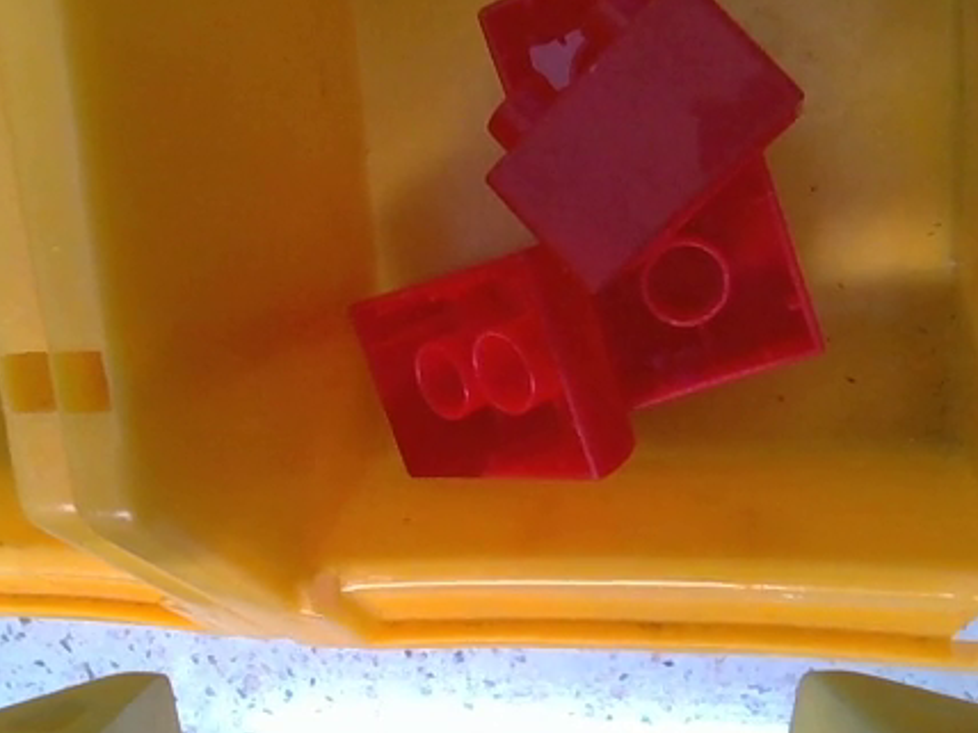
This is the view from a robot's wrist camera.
In the image, the red lego at (672, 101) is, relative to the orange-yellow bin at (158, 78), on the right.
Horizontally in the image, the small red plastic brick at (490, 357) is, relative to the orange-yellow bin at (158, 78), to the right.
Along the image's vertical axis, the small red plastic brick at (490, 357) is displaced from the red lego at (672, 101) in this direction: down.
Along the image's vertical axis, the orange-yellow bin at (158, 78) is displaced from the small red plastic brick at (490, 357) in this direction: up.
